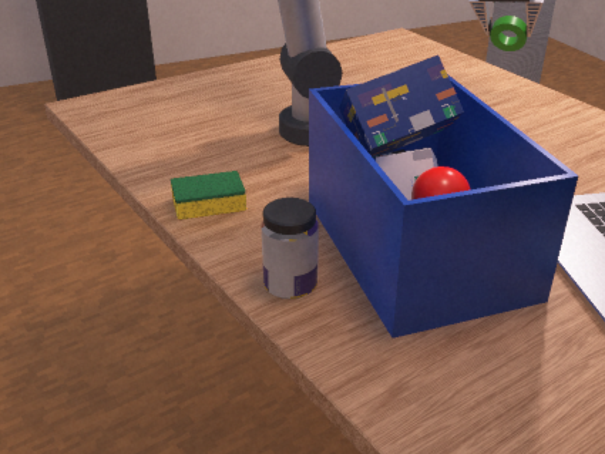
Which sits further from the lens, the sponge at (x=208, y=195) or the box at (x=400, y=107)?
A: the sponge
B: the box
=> A
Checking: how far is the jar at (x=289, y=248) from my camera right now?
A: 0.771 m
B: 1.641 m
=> A
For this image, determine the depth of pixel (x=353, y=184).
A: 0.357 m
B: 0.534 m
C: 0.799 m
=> C
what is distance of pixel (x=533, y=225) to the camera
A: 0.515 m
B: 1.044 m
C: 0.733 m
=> C
